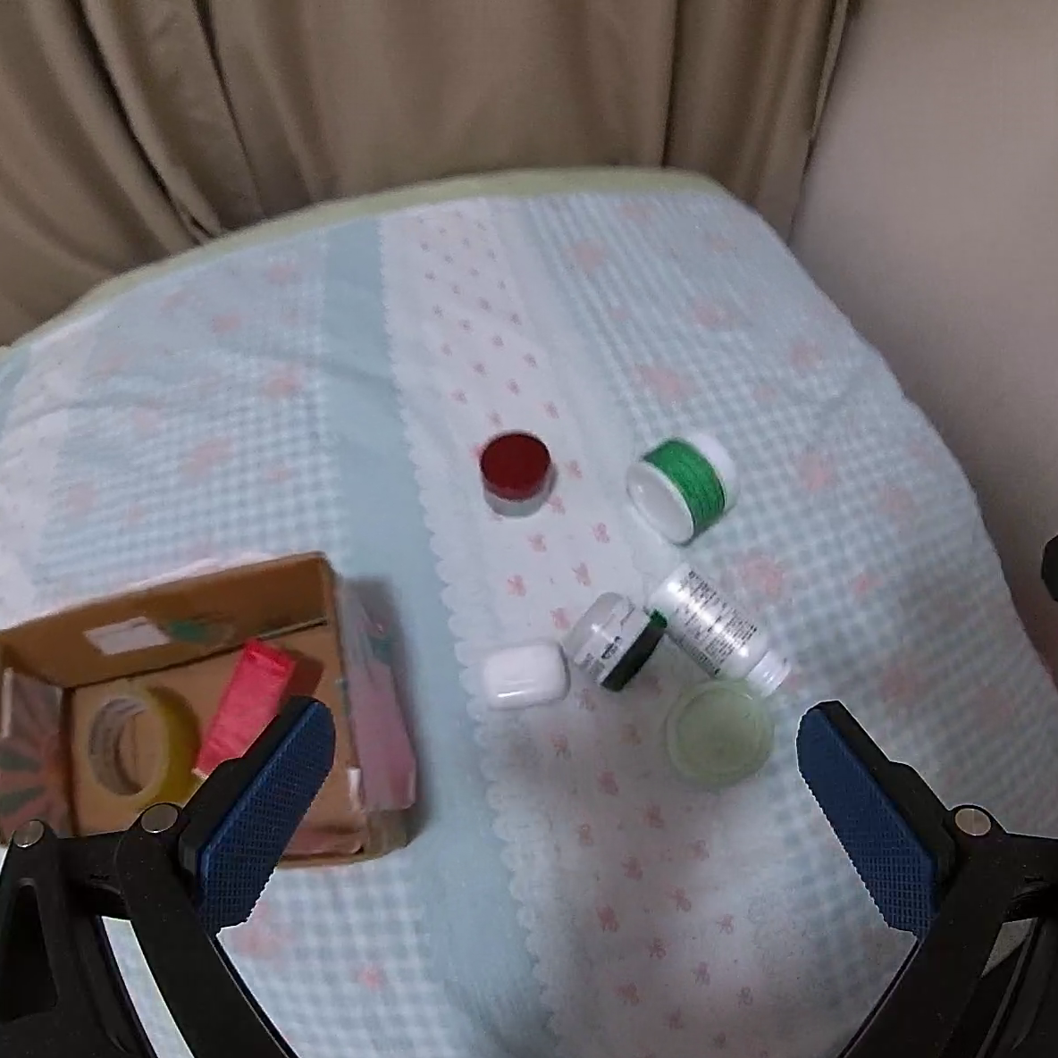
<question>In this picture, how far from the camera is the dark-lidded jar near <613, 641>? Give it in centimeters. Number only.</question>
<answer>32.1</answer>
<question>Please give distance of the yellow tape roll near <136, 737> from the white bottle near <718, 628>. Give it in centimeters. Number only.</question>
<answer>42.2</answer>
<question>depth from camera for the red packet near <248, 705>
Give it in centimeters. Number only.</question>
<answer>28.8</answer>
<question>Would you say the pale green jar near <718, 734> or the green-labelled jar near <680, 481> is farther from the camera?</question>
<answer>green-labelled jar</answer>
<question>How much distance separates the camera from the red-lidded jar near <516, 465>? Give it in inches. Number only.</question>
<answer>14.9</answer>
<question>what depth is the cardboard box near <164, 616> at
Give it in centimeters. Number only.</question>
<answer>28.6</answer>
